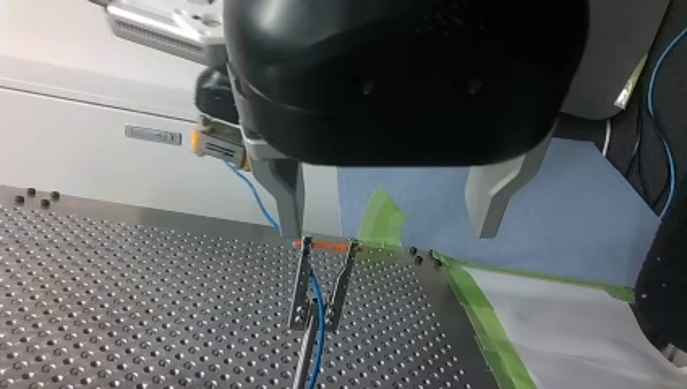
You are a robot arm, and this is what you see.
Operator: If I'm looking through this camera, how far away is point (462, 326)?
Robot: around 0.565m
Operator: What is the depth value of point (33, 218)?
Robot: around 0.586m
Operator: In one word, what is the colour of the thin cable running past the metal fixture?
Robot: Blue
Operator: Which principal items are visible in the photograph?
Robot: Gripper, perforated metal surface, metal fixture, cable, tape
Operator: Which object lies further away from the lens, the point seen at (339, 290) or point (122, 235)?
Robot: point (122, 235)
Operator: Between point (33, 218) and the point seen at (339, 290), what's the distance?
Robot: around 0.467m
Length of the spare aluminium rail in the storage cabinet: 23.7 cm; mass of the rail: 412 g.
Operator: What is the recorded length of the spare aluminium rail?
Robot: 23.7 cm
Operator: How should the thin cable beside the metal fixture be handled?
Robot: Gently, without pinching or pulling it
